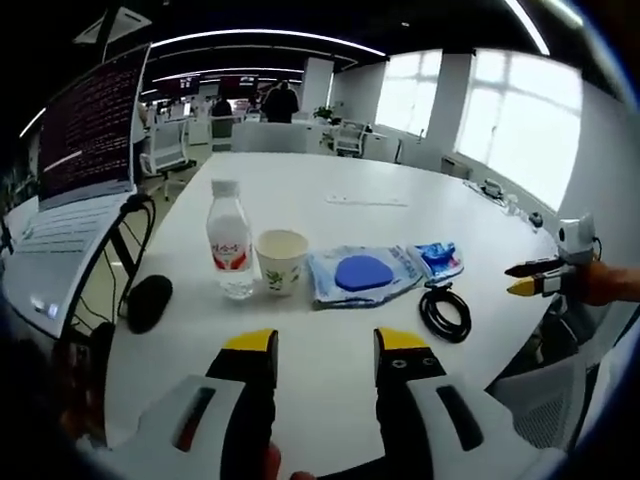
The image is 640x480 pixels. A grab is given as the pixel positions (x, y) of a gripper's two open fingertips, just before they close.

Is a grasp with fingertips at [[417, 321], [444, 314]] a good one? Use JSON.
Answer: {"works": true}

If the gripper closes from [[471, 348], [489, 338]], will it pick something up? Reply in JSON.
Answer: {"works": false, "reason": "misses"}

